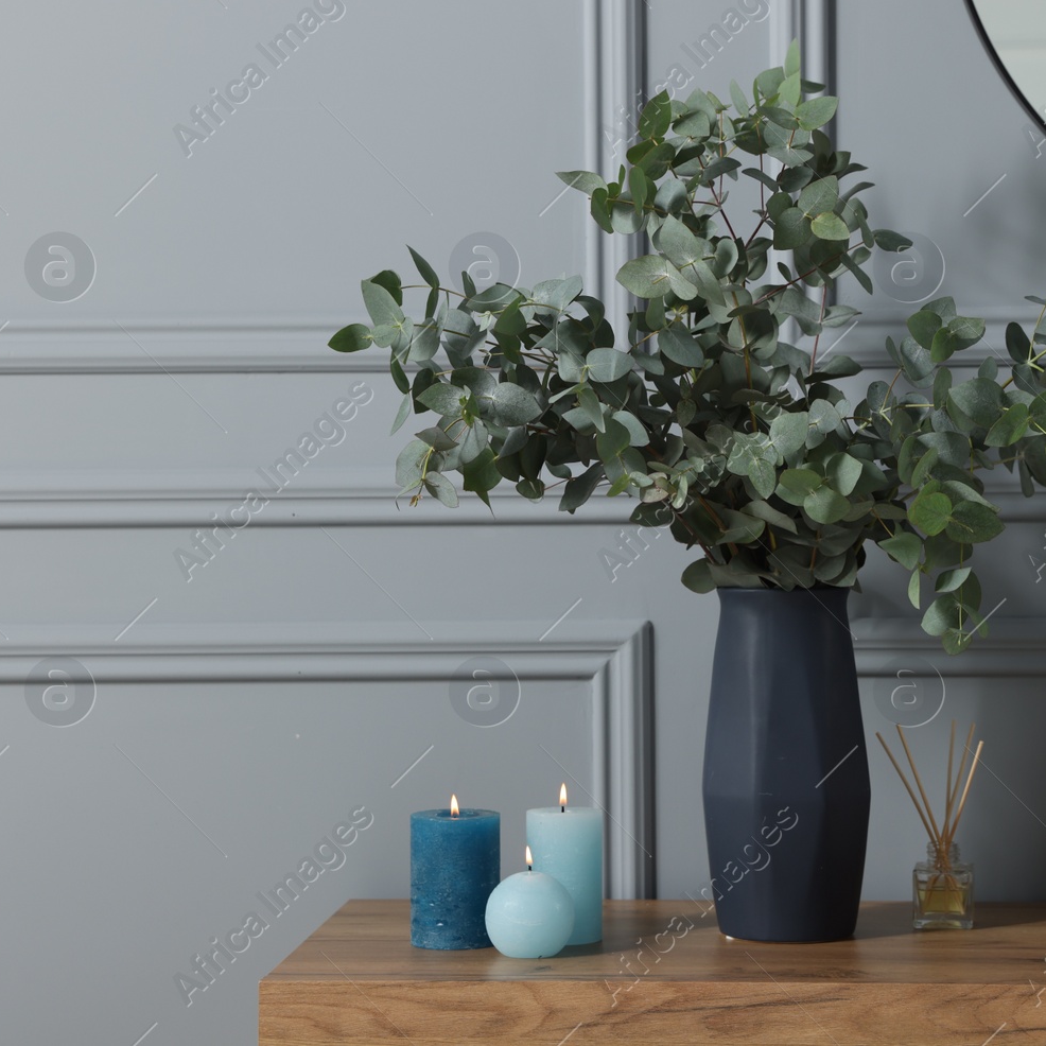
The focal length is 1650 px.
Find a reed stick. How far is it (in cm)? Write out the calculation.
Location: (951, 790)
Edges: (943, 878), (951, 722)
Size in pixels = sqrt((951 - 943)**2 + (878 - 722)**2) = 156 px
Actual size ~ 13.1 cm
Depth = focal length * actual size / size in pixels = 1650 * 13.1 / 156 = 138.6 cm
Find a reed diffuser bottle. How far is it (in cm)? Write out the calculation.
Location: (942, 841)
Edges: (943, 927), (952, 722)
Size in pixels = sqrt((952 - 943)**2 + (927 - 722)**2) = 205 px
Actual size ~ 16.1 cm
Depth = focal length * actual size / size in pixels = 1650 * 16.1 / 205 = 129.6 cm
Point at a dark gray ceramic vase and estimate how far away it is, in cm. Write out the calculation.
Location: (784, 768)
Edges: (784, 592), (787, 938)
Size in pixels = sqrt((787 - 784)**2 + (938 - 592)**2) = 346 px
Actual size ~ 26.1 cm
Depth = focal length * actual size / size in pixels = 1650 * 26.1 / 346 = 124.5 cm
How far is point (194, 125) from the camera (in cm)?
149.9
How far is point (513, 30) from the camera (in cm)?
149.1
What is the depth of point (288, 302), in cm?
148.9
